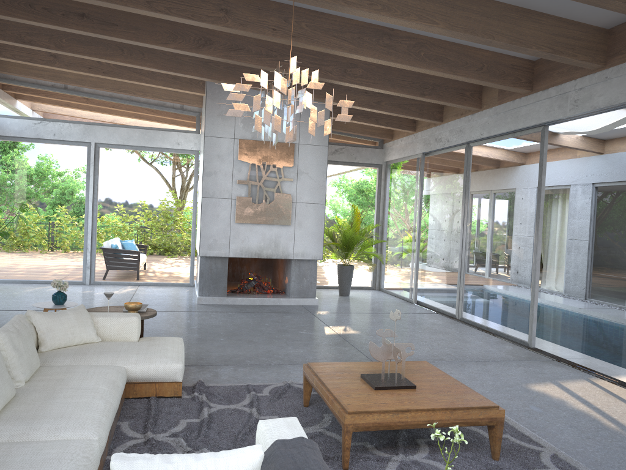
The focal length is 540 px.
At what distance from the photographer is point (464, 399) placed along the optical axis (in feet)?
11.5

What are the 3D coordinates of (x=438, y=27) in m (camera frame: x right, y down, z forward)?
(1.17, -1.93, 5.03)

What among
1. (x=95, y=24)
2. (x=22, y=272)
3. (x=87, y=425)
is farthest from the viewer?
(x=22, y=272)

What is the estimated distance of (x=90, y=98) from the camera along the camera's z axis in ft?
33.4

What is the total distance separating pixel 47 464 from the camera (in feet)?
7.95

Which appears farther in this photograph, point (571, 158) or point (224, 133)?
point (571, 158)

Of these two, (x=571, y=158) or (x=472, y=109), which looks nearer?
(x=472, y=109)

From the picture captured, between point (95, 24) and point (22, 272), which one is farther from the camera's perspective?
point (22, 272)

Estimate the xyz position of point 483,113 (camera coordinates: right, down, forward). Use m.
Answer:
(2.42, -1.72, 7.70)

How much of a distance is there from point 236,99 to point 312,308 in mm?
5956

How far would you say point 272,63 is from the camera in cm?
703

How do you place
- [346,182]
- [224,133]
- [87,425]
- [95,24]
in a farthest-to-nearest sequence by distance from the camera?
[346,182] → [224,133] → [95,24] → [87,425]

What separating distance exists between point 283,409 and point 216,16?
4030 mm

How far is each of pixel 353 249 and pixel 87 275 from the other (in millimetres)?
5052

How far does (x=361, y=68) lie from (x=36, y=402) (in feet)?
18.8

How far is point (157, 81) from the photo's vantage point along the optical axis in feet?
29.1

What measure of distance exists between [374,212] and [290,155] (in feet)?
10.8

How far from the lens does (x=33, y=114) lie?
32.7 ft

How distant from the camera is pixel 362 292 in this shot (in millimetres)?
11039

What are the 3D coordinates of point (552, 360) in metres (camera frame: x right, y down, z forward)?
(2.73, 1.42, 6.18)

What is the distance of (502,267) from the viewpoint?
7.37 m

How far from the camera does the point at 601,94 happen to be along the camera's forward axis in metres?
5.54

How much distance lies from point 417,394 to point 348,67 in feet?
16.3
